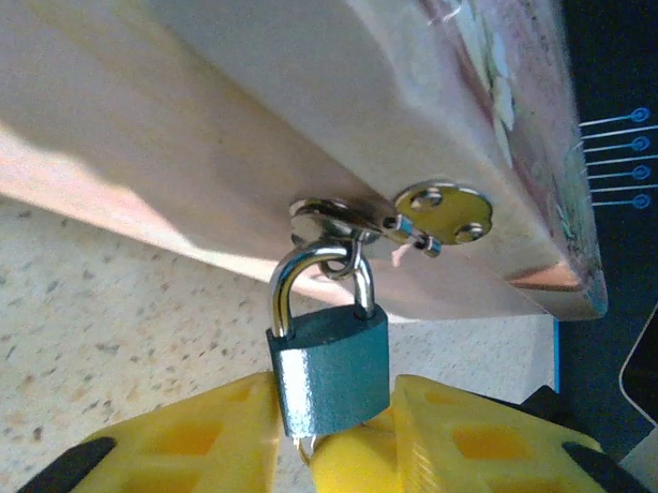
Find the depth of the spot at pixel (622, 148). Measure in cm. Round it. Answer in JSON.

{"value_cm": 54}

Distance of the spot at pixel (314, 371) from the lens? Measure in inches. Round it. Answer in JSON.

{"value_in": 3}

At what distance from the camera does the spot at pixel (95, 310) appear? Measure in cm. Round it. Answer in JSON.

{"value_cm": 12}

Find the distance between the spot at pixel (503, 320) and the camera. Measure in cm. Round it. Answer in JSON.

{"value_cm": 38}

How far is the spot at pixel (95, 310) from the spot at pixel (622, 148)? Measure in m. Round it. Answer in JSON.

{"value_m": 0.63}

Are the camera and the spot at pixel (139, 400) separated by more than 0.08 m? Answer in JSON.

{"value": true}

